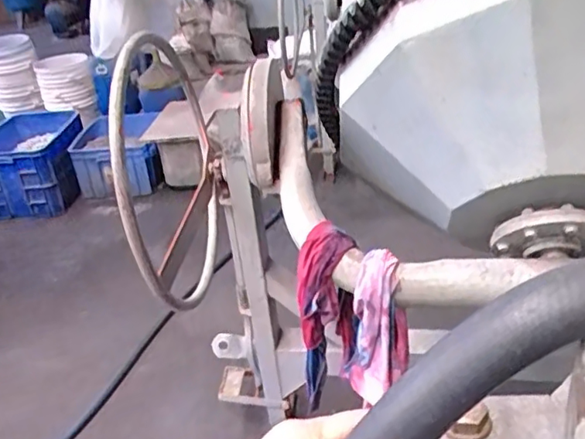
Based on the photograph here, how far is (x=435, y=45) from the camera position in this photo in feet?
3.08

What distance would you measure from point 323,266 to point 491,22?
1.614 feet

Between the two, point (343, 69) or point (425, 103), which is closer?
point (425, 103)

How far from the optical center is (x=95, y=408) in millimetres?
1935

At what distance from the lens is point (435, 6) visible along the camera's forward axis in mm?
975

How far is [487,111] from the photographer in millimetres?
954

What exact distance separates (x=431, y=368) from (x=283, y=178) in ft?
3.18

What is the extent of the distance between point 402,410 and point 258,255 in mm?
1243

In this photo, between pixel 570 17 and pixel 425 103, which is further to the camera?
pixel 425 103

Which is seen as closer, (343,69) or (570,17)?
(570,17)

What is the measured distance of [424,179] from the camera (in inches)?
41.61

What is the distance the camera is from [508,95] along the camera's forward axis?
927 mm

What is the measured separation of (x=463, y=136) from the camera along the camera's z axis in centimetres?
98.9

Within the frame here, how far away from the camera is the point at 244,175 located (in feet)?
4.24

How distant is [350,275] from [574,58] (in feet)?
1.66

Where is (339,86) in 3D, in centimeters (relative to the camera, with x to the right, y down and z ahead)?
(9.6, -27.4, 118.4)

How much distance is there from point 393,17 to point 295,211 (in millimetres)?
407

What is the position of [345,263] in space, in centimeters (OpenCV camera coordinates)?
(9.6, 8.1, 104.7)

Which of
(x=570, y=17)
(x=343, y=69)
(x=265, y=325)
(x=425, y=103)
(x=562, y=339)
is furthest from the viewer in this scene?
(x=265, y=325)

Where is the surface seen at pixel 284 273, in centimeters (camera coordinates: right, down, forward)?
(-2.1, 13.8, 146.1)

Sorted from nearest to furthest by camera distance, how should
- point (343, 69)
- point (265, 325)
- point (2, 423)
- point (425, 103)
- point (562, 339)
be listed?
point (562, 339), point (425, 103), point (343, 69), point (265, 325), point (2, 423)

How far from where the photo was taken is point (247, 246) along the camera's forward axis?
4.685 feet

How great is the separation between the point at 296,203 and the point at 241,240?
293 millimetres
